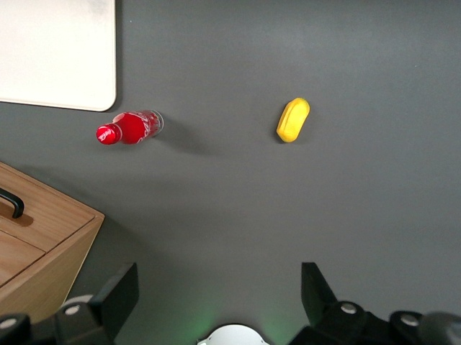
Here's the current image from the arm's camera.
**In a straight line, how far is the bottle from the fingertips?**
That's about 320 mm.

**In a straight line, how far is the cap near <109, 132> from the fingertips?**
That's about 284 mm.

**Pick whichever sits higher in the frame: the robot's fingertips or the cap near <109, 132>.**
The cap near <109, 132> is higher in the frame.

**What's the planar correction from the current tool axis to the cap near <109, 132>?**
It's 156 mm left and 79 mm up in the gripper's frame.

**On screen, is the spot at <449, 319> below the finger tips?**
Yes.

